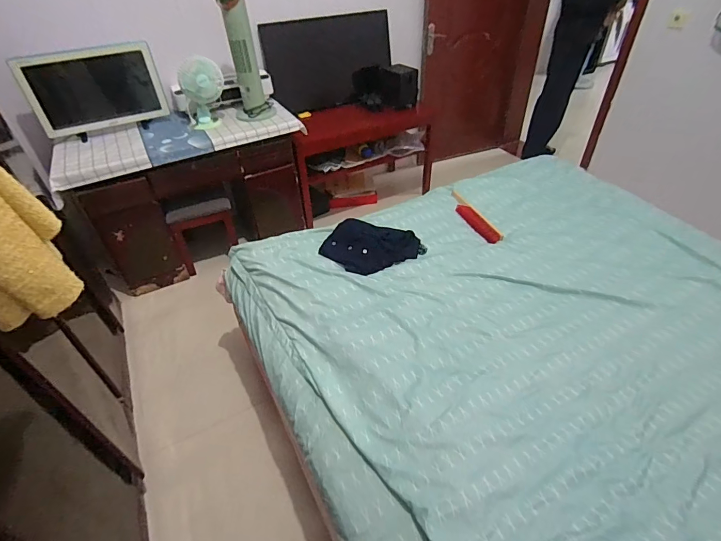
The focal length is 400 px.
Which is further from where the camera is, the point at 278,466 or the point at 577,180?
the point at 577,180

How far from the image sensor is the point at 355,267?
1.50m

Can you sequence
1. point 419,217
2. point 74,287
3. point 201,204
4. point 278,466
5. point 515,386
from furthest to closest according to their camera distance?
point 201,204
point 419,217
point 278,466
point 515,386
point 74,287

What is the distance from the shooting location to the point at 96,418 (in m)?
1.37

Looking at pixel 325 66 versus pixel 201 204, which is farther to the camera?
pixel 325 66

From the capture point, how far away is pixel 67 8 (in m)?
1.92

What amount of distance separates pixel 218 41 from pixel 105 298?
1597 millimetres

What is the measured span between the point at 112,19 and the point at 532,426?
2624 mm

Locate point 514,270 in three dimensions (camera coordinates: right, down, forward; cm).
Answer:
(55.6, -0.1, 143.9)

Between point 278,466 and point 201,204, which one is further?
point 201,204

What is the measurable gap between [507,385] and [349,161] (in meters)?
1.75

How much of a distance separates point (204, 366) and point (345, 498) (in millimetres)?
1131

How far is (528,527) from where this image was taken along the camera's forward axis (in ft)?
2.71

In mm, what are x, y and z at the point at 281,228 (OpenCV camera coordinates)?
(-472, -252, 2381)

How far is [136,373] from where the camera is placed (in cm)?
184.7

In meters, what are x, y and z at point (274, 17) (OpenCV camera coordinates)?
(-0.513, -1.512, 2.374)

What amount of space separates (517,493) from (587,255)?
3.061ft

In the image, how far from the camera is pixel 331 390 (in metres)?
1.14

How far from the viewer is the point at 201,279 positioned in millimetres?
2264

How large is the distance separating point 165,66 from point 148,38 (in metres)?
0.15

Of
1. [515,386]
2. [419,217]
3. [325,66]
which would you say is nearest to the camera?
[515,386]

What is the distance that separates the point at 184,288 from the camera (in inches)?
87.75

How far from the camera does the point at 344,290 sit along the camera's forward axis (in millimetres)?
1399
